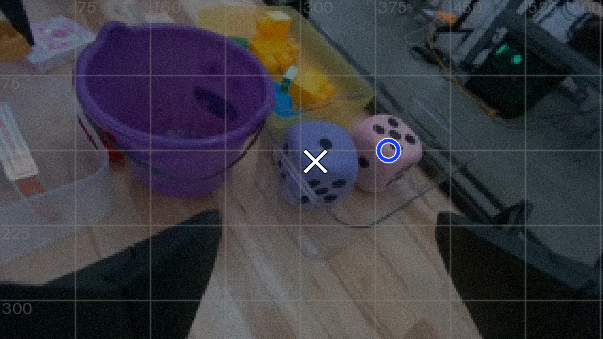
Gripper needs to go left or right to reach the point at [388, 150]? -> right
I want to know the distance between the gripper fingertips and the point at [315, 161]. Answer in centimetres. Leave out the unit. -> 22
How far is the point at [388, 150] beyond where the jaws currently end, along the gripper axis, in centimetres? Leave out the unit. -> 27
